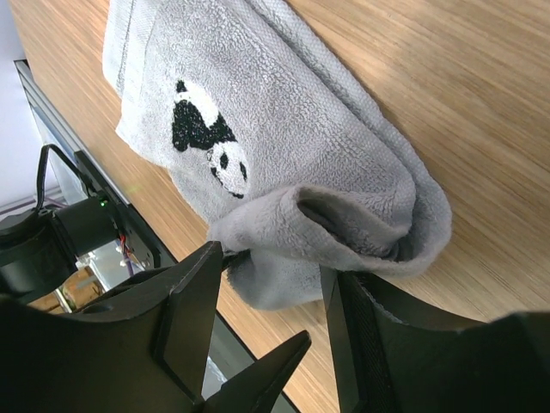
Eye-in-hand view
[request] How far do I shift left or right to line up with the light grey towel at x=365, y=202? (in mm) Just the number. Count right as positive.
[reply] +34
